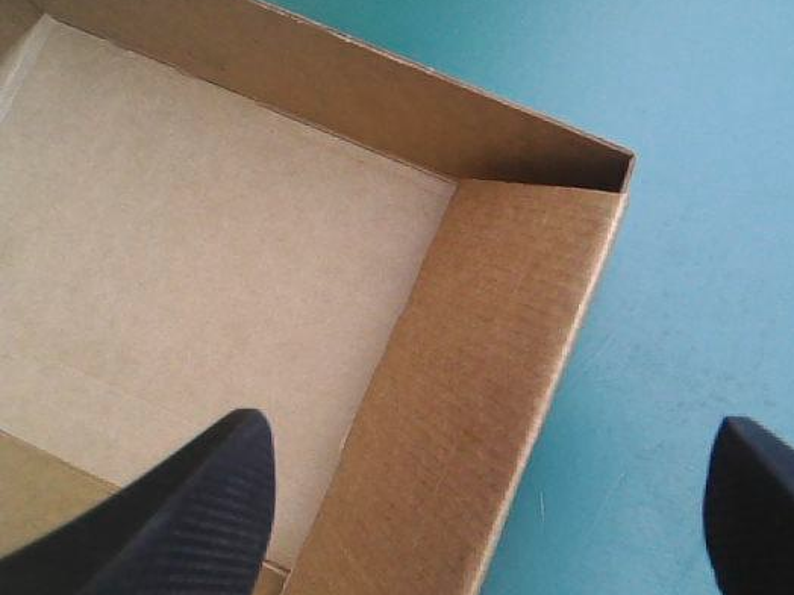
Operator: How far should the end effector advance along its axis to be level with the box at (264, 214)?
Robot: about 0.215 m
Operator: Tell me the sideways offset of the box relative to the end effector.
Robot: left: 0.099 m
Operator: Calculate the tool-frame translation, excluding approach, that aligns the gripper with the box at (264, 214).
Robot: left: 0.099 m, down: 0.021 m
